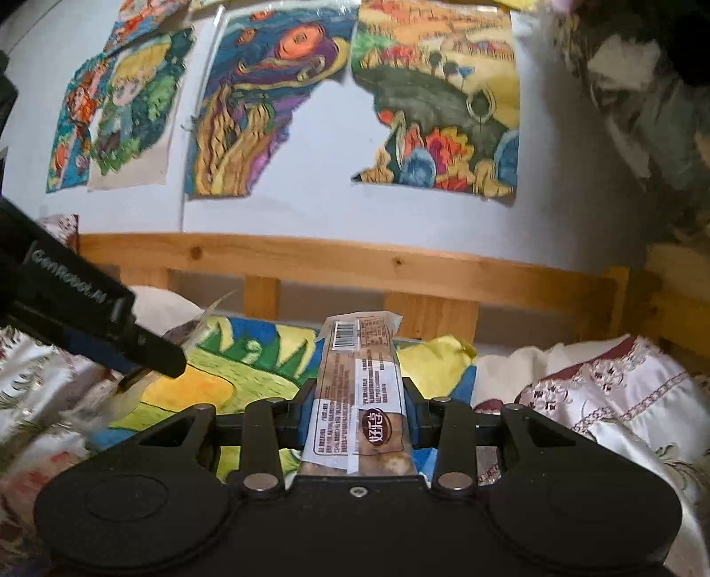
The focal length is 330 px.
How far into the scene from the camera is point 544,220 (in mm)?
423

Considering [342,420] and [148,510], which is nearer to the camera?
[148,510]

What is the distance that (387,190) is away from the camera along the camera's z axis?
452 mm

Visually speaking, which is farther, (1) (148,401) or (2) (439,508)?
(1) (148,401)

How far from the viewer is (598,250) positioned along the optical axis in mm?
413

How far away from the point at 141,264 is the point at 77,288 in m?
0.452

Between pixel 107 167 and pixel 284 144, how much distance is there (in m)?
0.421

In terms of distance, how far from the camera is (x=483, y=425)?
0.088 metres

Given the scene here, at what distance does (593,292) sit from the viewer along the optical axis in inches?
14.50

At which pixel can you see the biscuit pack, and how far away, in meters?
(360, 400), 0.105 meters

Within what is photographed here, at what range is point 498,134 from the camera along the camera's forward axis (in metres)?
0.409

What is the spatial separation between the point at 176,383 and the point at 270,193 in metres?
0.305

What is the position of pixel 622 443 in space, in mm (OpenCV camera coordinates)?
(173, 90, 152)

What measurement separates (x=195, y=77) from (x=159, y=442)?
644mm

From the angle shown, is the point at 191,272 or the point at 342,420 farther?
the point at 191,272

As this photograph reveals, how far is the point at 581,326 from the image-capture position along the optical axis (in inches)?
15.03

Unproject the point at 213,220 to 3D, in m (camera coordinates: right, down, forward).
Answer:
(-0.239, -0.140, 0.495)

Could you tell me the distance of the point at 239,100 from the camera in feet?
1.472
